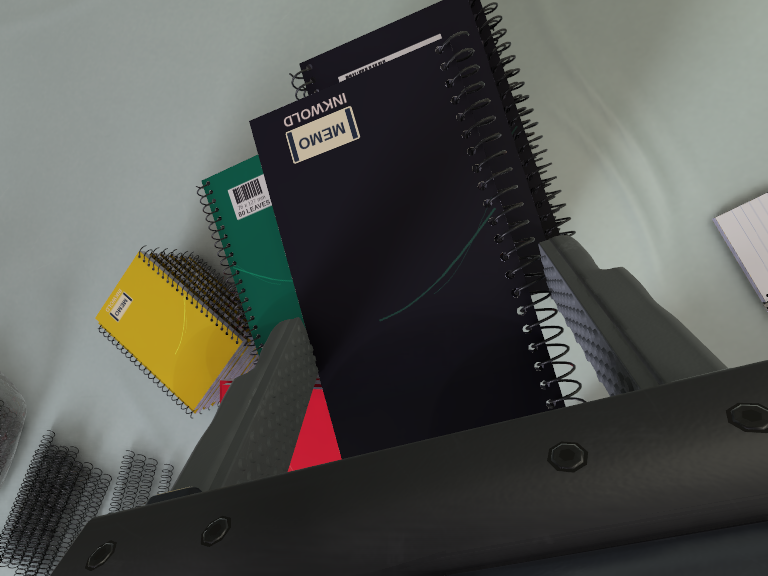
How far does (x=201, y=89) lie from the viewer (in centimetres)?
47.7

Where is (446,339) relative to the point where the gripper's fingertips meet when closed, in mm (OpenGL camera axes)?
(8, -11, 6)

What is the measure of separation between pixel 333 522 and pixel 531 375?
9.8 centimetres

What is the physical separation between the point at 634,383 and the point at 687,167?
1.253 feet

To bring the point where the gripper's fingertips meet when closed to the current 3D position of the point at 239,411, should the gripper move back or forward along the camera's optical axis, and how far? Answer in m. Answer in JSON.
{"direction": "back", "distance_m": 0.038}

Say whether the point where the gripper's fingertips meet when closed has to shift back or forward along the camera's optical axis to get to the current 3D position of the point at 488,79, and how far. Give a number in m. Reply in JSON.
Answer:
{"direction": "forward", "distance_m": 0.030}

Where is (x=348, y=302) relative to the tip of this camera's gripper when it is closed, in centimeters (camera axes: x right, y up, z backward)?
(-2.5, 0.1, -0.3)

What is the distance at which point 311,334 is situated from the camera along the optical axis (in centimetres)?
16.1

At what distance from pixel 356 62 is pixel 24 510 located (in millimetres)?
627

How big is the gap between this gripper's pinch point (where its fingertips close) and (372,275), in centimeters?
2.0

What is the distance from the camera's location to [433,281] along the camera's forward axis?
0.496ft

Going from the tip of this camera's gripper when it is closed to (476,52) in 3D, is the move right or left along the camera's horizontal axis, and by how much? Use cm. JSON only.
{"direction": "right", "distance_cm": 2.5}

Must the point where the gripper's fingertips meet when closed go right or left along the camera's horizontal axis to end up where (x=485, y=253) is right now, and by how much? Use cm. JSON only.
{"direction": "right", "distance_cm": 2.0}

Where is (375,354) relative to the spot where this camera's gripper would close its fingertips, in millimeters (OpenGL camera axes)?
(-16, -17, 0)

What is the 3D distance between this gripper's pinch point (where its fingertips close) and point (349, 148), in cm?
6.0

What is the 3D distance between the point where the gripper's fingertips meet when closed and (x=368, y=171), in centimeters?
4.9

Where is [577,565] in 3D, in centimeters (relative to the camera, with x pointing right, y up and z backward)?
(1.9, -2.7, -4.5)

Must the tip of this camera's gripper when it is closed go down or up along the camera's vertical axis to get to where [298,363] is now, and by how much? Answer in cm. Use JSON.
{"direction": "down", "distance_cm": 1.8}

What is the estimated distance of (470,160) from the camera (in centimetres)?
14.9

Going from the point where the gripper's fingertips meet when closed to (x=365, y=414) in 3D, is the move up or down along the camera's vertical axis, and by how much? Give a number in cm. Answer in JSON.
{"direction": "down", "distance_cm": 3.7}
